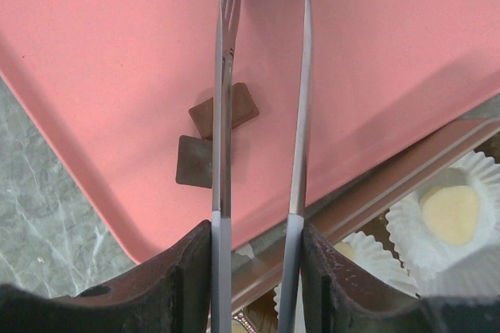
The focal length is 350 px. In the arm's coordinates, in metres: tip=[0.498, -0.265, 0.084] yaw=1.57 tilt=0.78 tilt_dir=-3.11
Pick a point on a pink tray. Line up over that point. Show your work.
Pink tray: at (430, 58)
Spot straight below the gripper: (266, 205)
Error right in the image ≈ 0.091 m
Error up in the image ≈ 0.085 m
Image right, in the arm's axes = (cos(yaw), sin(yaw)) = (cos(1.57), sin(1.57)) = (0.001, 1.000)
Image up, in the arm's axes = (-sin(yaw), cos(yaw)) = (-1.000, 0.001)
Move = error right × image right + error up × image up = 0.091 × (0.001, 1.000) + 0.085 × (-1.000, 0.001) = (-0.085, 0.091) m
Goal = tip + move = (0.498, -0.265) + (-0.085, 0.091) = (0.413, -0.174) m
Distance to move = √((-0.085)² + 0.091²) = 0.125 m
Lined up before the move (within 0.02 m)? 0.125 ≥ 0.02, so no
